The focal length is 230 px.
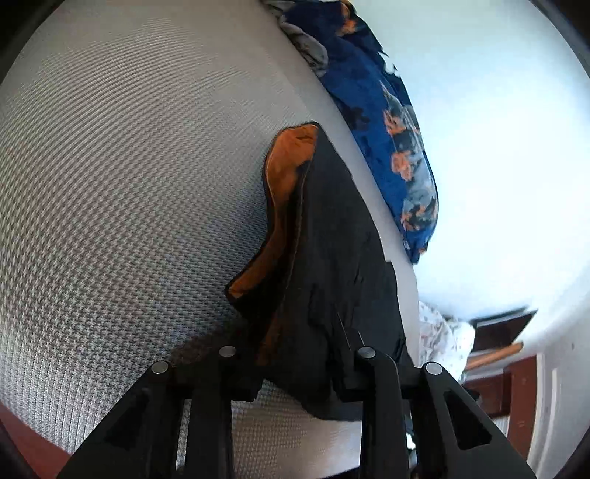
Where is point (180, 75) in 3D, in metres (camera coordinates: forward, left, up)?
(0.099, 0.073, 0.111)

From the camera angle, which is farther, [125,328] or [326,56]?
[326,56]

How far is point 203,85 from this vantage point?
11.5cm

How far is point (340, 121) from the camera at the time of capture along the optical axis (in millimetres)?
369

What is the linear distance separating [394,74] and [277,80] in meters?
0.405

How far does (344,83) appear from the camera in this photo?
0.337 m

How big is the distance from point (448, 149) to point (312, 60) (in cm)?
48.2

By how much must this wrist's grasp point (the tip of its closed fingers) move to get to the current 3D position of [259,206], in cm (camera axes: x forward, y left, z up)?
(1.5, 2.3, 6.3)

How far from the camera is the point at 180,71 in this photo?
98 mm

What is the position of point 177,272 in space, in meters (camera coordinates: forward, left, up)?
(0.091, 0.053, -0.010)

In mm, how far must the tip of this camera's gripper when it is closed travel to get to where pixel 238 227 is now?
58

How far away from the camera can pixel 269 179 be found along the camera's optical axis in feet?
0.494

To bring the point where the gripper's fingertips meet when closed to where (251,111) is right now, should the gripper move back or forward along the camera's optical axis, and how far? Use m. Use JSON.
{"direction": "forward", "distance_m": 0.024}

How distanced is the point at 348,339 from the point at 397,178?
19.43 inches

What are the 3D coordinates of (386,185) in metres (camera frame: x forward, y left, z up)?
(0.499, -0.217, 0.156)

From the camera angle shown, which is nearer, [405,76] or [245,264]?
[245,264]

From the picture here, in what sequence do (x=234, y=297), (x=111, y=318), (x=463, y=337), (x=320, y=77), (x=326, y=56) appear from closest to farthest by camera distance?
(x=111, y=318), (x=234, y=297), (x=326, y=56), (x=320, y=77), (x=463, y=337)

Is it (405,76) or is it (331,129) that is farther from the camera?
(405,76)

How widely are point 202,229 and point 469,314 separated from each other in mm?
1744

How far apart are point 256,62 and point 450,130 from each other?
590 millimetres

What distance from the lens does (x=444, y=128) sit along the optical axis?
0.477 metres

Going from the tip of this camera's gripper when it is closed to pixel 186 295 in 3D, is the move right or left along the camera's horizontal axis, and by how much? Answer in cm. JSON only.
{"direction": "left", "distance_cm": 4.9}

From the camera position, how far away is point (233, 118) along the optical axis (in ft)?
0.448

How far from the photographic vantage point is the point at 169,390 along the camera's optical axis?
0.184ft

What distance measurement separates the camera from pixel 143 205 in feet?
0.263

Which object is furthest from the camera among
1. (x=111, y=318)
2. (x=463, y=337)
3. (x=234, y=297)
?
(x=463, y=337)

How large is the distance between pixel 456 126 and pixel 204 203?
698mm
